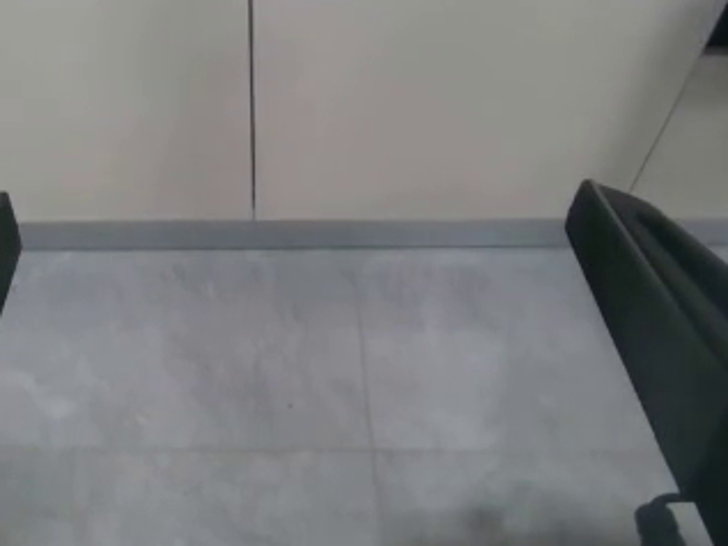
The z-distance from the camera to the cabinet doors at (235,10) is 641 millimeters.
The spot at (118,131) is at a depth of 736 millimeters.
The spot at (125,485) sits 786 millimeters from the camera.
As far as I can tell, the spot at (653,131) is 817 millimeters from the camera.
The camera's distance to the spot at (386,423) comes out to 869 millimeters.
